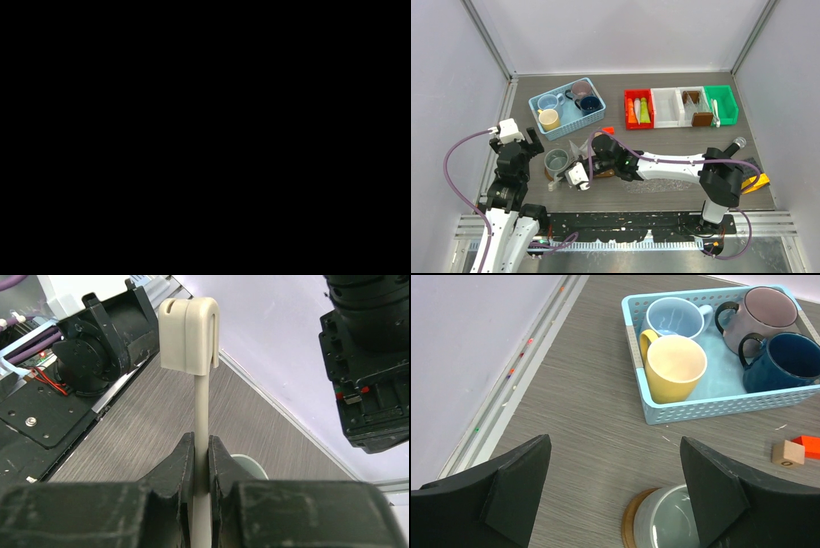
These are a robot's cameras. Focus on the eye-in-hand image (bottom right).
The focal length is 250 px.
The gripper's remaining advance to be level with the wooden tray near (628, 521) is 1.5 cm.
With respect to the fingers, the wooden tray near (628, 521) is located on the right.
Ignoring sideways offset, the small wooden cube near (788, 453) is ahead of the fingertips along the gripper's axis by 9.9 cm.
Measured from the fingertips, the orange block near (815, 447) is 36.8 cm away.
